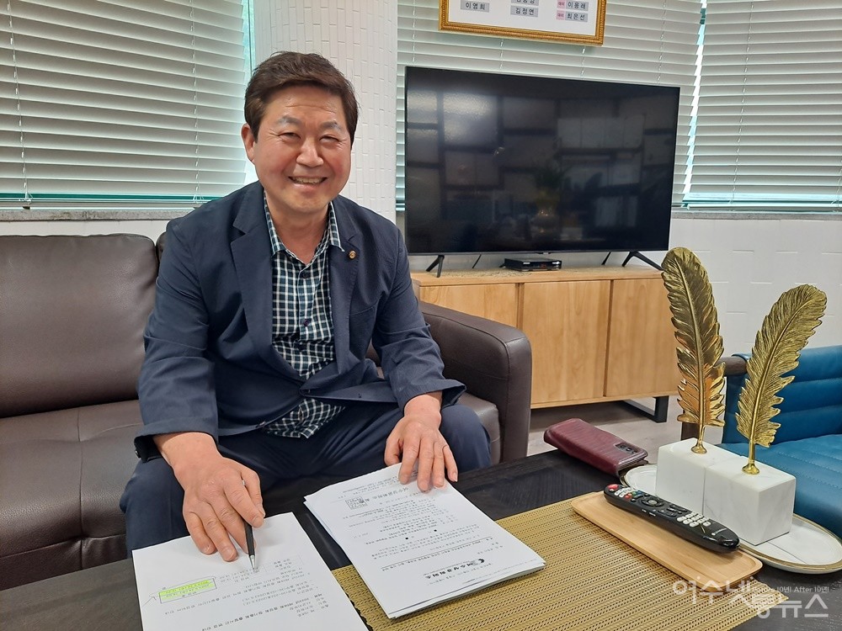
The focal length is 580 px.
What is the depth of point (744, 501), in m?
0.752
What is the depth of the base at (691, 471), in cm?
85.8
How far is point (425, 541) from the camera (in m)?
0.793
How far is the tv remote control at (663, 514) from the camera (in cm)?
79.1
